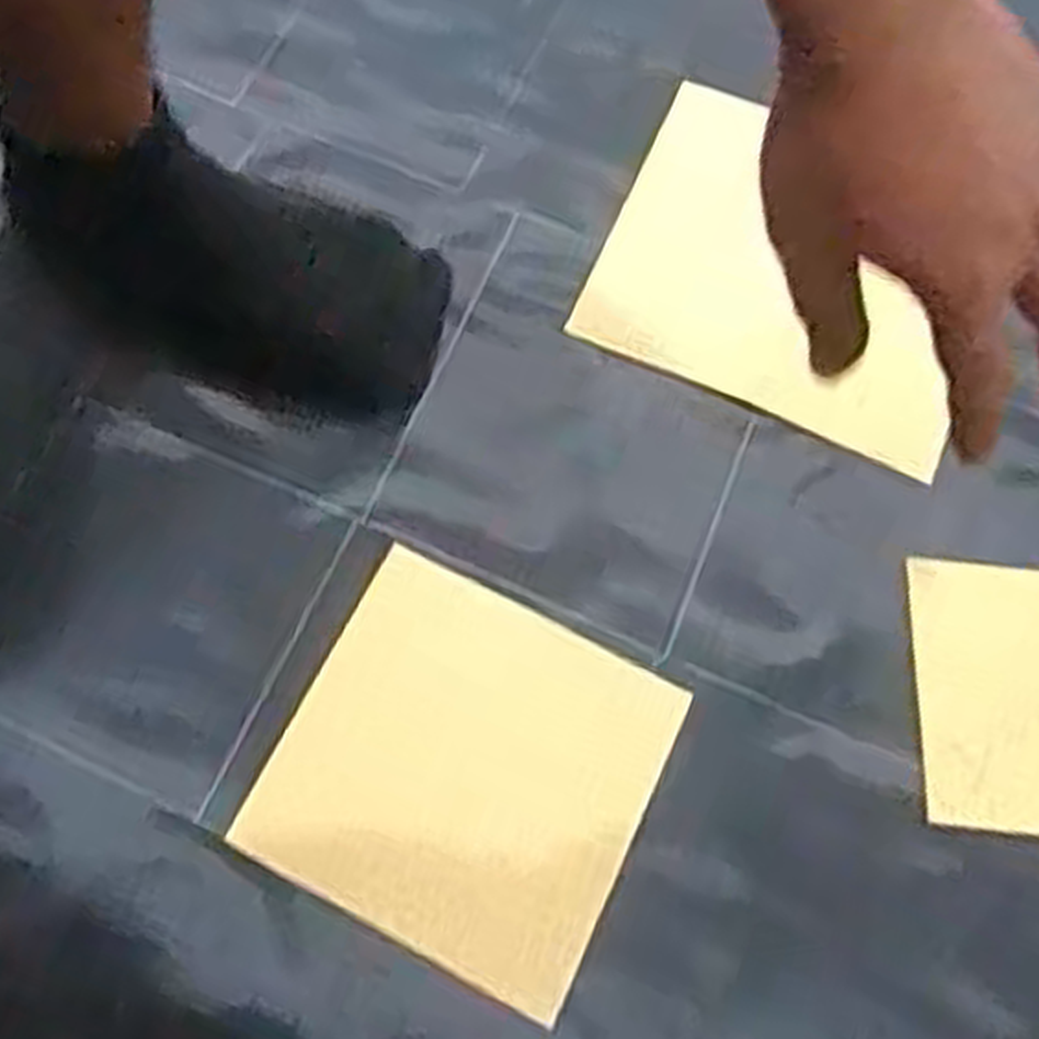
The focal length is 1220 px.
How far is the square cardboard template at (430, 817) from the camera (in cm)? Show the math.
Edges: (307, 688), (623, 864)
Actual size ≈ 15.5 cm
Size in the image = √((623 − 307)² + (864 − 688)²) = 362 px
Depth = focal length × actual size ÷ size in the image = 1220 × 15.5 ÷ 362 = 52.2 cm
